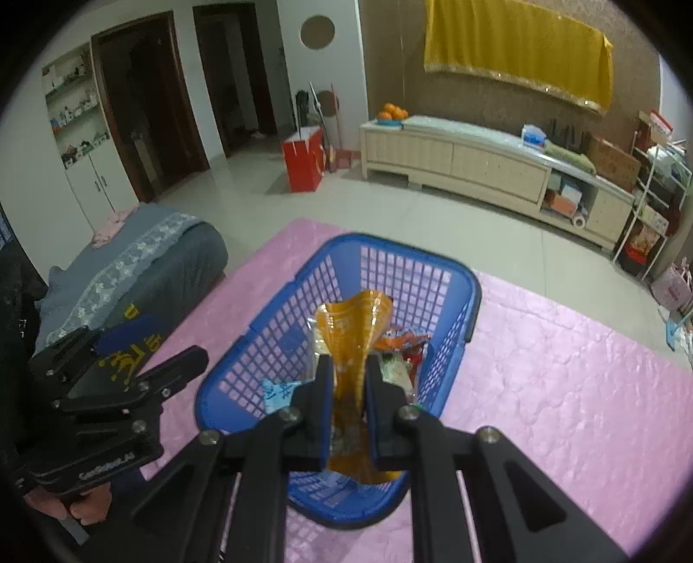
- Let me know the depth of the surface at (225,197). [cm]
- Approximately 179 centimeters.
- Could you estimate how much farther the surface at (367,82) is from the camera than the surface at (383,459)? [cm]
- It's 139 centimeters farther away.
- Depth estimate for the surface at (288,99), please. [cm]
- Roughly 257 centimeters from the viewpoint.
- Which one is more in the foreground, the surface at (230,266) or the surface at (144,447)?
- the surface at (144,447)
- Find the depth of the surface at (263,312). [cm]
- Depth: 24 centimeters.
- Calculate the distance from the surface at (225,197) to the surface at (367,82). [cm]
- ~137 centimeters
